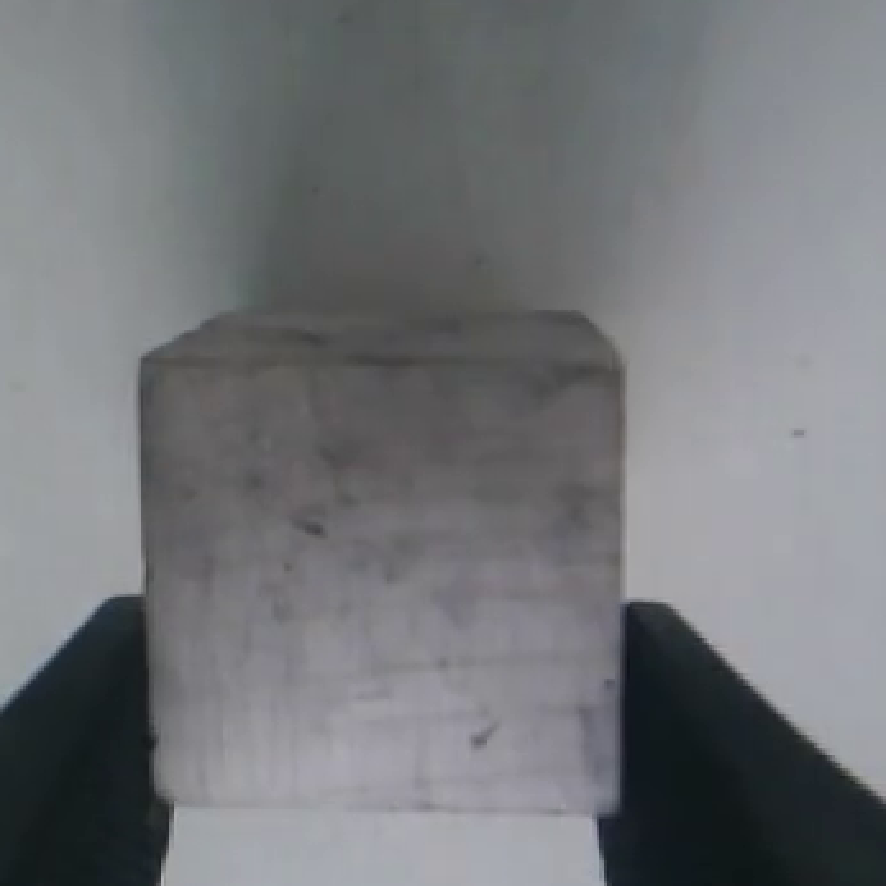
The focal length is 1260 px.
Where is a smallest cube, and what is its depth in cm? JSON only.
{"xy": [380, 495], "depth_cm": 9.3}
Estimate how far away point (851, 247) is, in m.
0.149
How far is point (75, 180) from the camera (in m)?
0.149
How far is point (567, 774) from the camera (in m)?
0.092
